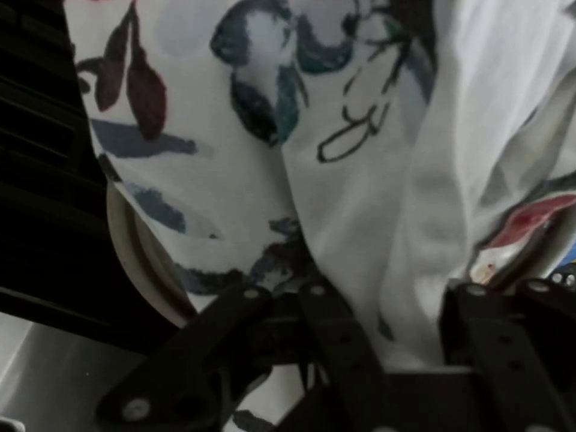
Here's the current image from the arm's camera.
Give a pixel on the tea towel, and its distance along the optical axis in centimeters.
Answer: (359, 192), 11.0 centimetres
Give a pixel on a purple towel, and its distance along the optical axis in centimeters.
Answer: no purple towel in this image
